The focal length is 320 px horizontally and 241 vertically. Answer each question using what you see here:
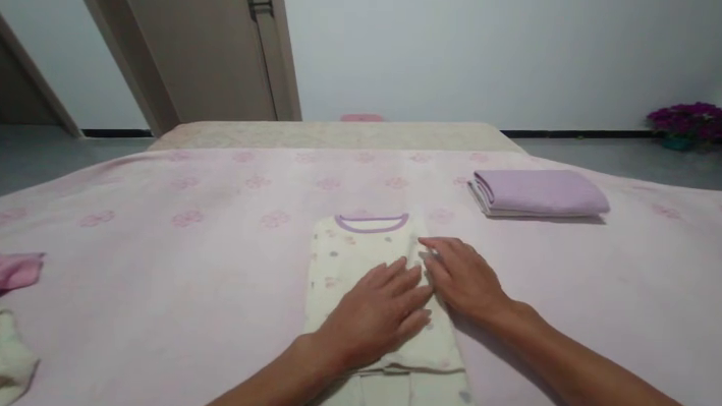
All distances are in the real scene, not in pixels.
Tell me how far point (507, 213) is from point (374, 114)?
130.8 centimetres

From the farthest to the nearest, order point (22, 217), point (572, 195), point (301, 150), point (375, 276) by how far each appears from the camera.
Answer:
point (301, 150)
point (22, 217)
point (572, 195)
point (375, 276)

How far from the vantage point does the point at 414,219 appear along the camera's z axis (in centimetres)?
56.1

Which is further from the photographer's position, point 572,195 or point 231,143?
point 231,143

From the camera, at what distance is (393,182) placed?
68.4cm

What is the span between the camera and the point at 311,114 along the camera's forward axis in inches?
72.60

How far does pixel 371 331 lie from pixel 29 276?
1.632ft

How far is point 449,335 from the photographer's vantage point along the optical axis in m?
0.380

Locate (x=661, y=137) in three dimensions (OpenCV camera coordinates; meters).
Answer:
(2.058, -0.588, 1.948)

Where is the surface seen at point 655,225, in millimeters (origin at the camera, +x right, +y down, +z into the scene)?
(541, 54, 548)

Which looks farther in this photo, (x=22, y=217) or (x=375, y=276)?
(x=22, y=217)

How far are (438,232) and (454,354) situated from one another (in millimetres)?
228

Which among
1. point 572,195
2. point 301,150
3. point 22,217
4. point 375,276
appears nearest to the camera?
point 375,276

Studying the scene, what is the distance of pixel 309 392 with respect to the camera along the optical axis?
304mm

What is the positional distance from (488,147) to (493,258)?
0.508 metres

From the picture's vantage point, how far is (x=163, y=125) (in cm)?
199.6

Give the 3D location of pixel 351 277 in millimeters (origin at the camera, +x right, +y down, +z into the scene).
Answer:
(-11, 130, 448)

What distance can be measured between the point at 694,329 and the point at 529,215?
26.6 centimetres

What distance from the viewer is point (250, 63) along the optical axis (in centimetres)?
183.3

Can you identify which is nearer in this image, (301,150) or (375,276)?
(375,276)

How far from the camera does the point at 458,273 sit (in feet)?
1.254

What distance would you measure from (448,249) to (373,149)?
50.4cm

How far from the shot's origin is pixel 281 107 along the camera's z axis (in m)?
1.978
